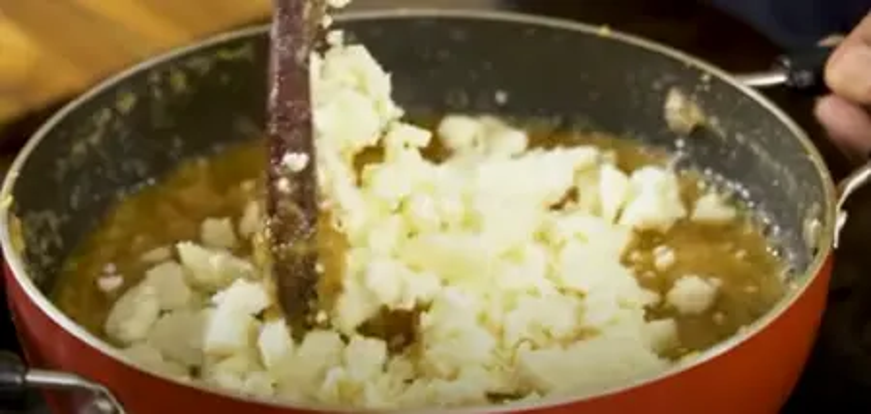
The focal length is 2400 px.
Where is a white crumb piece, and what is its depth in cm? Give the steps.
Position in the image: (211, 266)
Endpoints: (179, 256), (250, 275)
Span in the image = √((250 - 179)² + (275 - 256)²) = 73 px
Real span ≈ 2.3 cm
Depth = focal length × real span / span in the image = 2400 × 2.3 / 73 = 75.6 cm
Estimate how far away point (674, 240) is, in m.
0.77
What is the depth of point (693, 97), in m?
0.81
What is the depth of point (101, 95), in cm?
77.8
